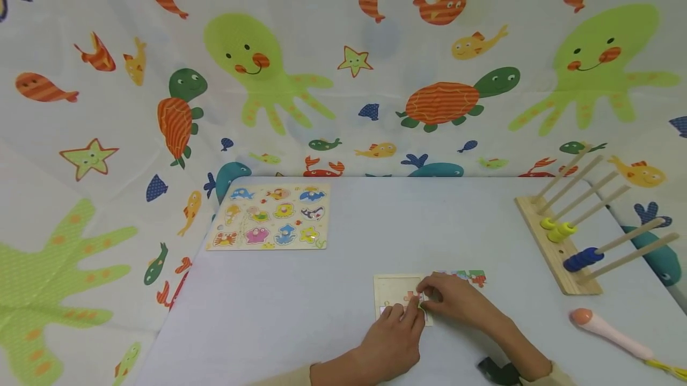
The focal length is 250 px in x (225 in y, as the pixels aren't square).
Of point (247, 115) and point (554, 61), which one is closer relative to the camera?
point (554, 61)

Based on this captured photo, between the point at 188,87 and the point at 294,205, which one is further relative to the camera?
the point at 294,205

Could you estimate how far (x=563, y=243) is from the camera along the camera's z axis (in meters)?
0.56

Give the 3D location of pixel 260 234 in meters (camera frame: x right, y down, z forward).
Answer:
(-0.220, 0.112, 0.624)

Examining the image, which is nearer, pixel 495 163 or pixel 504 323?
pixel 504 323

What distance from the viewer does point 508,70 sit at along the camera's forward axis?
46.7 cm

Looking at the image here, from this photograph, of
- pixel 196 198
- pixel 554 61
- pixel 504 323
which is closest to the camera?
pixel 504 323

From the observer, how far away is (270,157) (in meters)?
0.71

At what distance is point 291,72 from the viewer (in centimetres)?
49.1

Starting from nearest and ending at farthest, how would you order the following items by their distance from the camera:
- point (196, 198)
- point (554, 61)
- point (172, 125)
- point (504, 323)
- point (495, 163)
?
point (504, 323), point (554, 61), point (172, 125), point (196, 198), point (495, 163)

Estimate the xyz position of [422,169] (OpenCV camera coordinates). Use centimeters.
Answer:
(20.6, -7.5, 70.9)

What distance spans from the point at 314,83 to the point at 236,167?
0.39m

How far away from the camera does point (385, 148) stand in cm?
64.3

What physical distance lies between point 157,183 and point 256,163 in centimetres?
30.9

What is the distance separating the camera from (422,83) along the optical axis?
0.49 metres

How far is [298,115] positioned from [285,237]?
0.32 metres

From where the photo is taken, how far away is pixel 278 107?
0.56 m

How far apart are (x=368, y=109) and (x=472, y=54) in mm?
213

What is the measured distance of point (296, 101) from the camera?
0.54 m

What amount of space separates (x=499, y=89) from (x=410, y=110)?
0.568 ft

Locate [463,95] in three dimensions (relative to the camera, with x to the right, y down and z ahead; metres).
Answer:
(0.232, -0.223, 0.512)

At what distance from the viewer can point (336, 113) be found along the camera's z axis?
0.56 meters

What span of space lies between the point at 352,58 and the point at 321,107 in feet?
0.43
